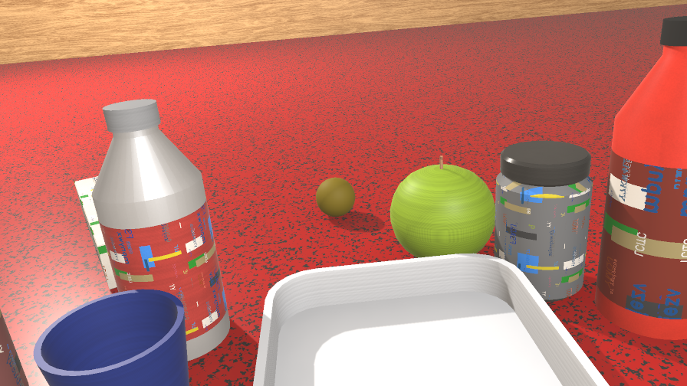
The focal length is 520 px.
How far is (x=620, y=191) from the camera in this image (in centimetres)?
31.0

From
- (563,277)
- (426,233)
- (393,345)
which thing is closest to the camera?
(393,345)

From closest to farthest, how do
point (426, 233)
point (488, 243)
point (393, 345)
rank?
point (393, 345) → point (426, 233) → point (488, 243)

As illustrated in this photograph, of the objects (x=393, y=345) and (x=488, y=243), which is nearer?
(x=393, y=345)

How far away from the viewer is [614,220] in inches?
12.57

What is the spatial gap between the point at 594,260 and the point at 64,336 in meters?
0.370

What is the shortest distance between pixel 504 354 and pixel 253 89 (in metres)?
1.102

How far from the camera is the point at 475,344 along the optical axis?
1.063 ft

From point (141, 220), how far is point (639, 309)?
0.303 metres

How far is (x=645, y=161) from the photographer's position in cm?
29.0

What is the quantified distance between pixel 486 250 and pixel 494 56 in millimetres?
1180

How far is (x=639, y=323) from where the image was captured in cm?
32.2

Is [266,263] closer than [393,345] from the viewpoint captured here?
No

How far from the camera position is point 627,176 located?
0.992 ft

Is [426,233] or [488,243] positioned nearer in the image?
[426,233]

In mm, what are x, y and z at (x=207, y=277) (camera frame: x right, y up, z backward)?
(-87, -54, -333)

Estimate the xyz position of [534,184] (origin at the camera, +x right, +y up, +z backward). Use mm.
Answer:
(122, 5, -333)

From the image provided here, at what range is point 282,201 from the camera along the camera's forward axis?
1.907 feet

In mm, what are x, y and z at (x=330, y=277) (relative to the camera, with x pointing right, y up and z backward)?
(-9, -60, -369)

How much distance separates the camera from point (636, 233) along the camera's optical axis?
0.306m

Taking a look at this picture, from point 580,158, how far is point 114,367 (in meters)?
0.287

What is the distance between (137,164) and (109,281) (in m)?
0.174

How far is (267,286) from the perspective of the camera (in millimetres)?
415
